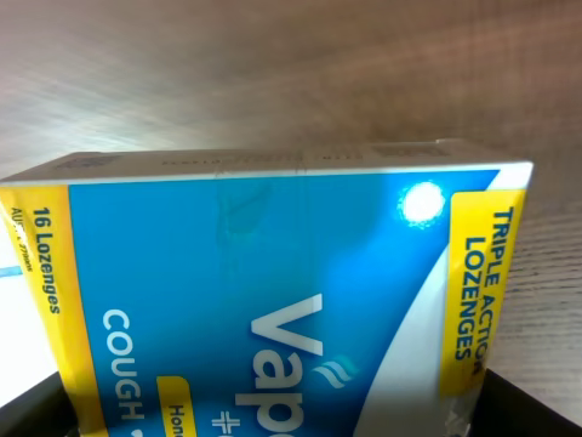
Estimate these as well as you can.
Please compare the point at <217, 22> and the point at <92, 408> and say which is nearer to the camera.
the point at <92, 408>

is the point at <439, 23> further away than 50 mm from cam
yes

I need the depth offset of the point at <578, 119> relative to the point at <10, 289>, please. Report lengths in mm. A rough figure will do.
around -73 mm

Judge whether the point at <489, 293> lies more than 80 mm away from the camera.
no

